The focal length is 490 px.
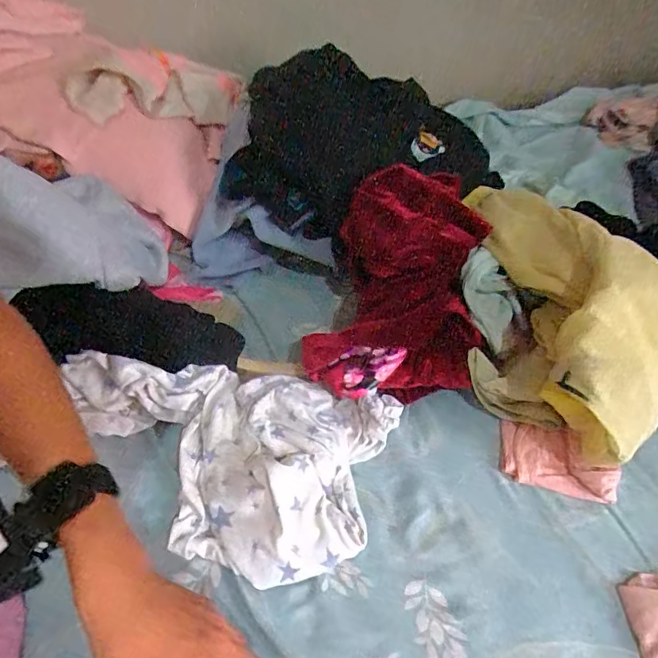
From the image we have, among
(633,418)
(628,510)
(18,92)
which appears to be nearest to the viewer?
(633,418)

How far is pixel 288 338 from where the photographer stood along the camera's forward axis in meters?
0.654

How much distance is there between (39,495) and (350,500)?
271mm

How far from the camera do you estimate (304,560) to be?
44.8cm

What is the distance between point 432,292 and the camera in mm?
610

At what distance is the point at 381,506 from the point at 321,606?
110 mm

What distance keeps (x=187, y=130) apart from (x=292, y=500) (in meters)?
0.557

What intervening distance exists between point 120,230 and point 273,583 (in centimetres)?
43.1

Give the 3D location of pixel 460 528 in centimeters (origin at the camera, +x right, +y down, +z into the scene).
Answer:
(13.0, 19.6, 47.8)

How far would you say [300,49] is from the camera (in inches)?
24.47

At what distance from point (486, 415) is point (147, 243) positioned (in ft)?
1.528

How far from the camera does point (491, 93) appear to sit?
1064 millimetres

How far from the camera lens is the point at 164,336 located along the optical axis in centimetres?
57.7

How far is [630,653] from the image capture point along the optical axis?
1.333 ft

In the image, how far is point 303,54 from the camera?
0.612 meters

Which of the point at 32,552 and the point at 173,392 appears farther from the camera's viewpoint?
the point at 173,392

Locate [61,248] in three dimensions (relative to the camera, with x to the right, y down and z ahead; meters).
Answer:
(-0.294, -0.089, 0.535)

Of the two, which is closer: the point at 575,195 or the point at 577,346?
the point at 577,346

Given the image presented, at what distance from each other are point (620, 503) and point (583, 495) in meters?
0.037

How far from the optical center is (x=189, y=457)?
510 millimetres

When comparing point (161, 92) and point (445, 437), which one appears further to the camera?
point (161, 92)

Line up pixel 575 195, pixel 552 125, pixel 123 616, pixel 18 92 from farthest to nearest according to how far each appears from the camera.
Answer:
pixel 552 125 > pixel 575 195 > pixel 18 92 > pixel 123 616

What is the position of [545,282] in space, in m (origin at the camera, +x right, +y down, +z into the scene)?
(0.252, -0.054, 0.567)
